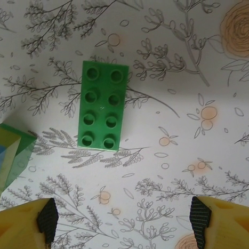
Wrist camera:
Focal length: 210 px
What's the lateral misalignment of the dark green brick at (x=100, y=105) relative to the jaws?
0.016 metres to the left
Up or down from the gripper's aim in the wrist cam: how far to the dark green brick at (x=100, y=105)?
0.023 metres up
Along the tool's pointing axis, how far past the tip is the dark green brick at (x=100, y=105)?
0.071 metres
